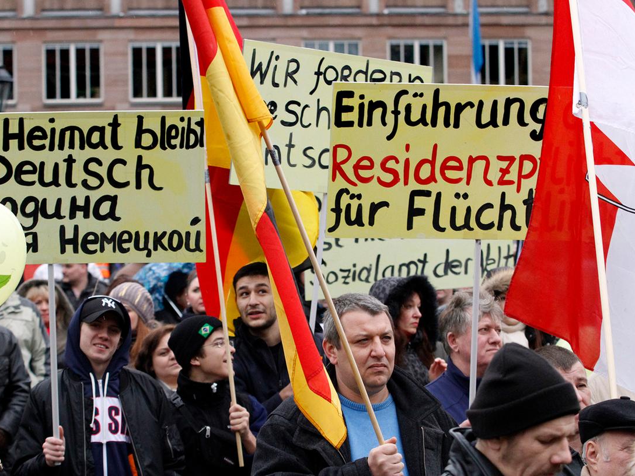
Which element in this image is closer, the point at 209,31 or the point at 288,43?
the point at 209,31

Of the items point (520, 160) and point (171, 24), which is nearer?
point (520, 160)

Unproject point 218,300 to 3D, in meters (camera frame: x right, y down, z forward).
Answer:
(-0.54, 0.34, 6.83)

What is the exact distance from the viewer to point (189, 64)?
272 inches

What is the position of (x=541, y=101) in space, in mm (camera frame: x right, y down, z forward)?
(1040, -634, 5819)

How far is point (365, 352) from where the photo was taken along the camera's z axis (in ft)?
14.9

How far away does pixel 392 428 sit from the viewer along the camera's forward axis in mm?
4504

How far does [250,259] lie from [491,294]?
4.36ft

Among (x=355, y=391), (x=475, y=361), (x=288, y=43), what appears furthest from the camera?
(x=288, y=43)

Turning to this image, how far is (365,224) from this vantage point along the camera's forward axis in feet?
18.8

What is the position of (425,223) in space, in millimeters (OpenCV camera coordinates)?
(495, -65, 5724)

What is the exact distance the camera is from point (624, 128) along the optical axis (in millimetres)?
5254

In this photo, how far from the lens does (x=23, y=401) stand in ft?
22.9

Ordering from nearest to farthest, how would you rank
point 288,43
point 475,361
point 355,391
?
point 355,391 < point 475,361 < point 288,43

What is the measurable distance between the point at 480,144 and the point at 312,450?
200cm

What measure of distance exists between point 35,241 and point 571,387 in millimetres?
3185

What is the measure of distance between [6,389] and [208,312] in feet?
4.17

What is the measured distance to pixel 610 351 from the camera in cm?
468

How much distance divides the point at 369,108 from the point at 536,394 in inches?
106

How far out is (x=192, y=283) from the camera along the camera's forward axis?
8.41 meters

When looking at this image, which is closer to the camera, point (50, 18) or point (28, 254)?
point (28, 254)

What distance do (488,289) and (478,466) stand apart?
3.57 m

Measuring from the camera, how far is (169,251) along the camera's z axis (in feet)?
19.5
